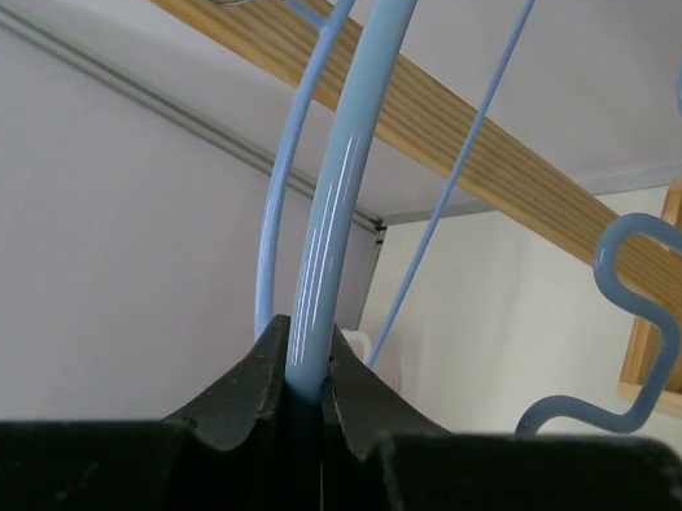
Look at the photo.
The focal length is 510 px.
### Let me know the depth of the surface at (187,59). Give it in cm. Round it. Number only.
68

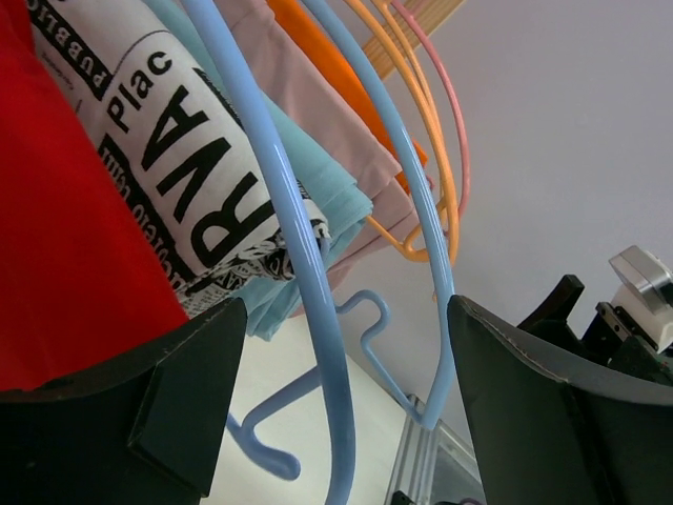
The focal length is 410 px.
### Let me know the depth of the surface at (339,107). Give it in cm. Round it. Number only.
38

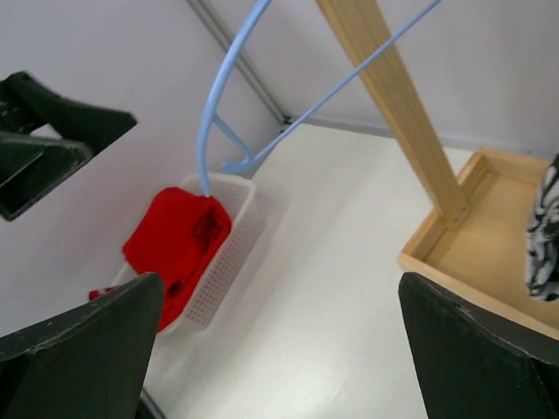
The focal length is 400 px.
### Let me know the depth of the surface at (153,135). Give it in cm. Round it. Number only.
90

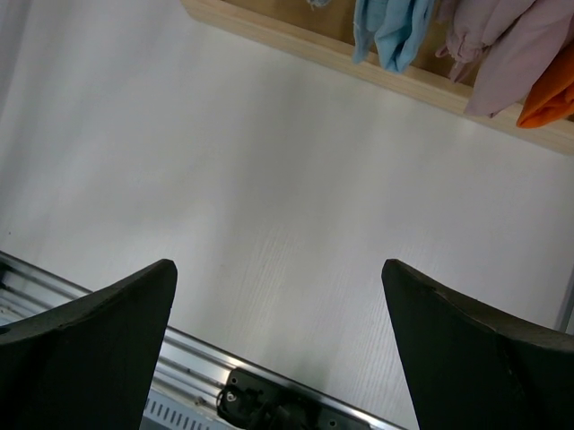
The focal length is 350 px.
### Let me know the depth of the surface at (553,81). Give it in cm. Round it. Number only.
22

